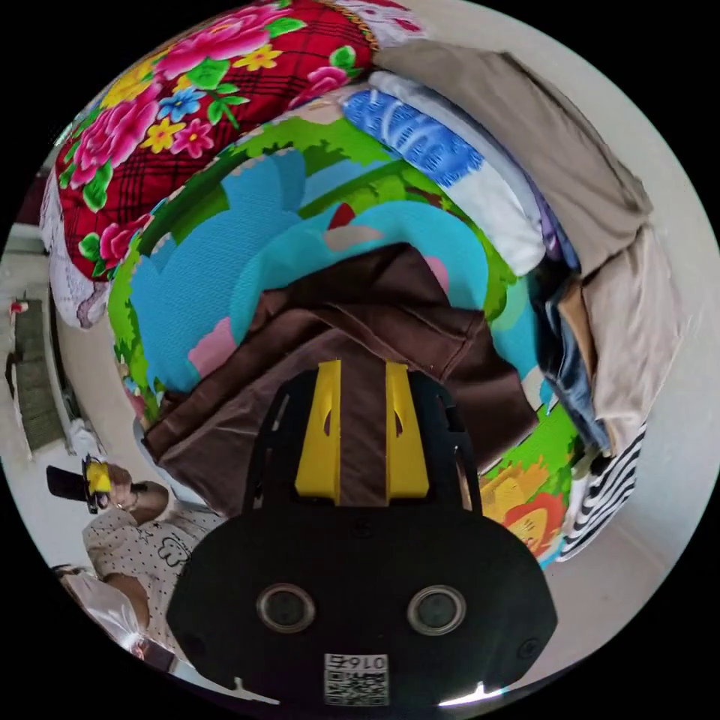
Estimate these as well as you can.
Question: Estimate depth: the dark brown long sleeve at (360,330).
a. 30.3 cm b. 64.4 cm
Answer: a.

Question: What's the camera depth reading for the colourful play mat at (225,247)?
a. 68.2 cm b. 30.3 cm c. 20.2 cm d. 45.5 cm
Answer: b.

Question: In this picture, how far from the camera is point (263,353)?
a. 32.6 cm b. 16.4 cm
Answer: a.

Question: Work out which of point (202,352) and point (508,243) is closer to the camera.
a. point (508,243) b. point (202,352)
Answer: a.

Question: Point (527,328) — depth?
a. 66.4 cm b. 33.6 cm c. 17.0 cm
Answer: b.

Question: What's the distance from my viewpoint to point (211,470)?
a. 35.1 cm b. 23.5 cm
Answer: a.

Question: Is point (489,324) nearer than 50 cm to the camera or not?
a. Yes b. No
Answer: a.

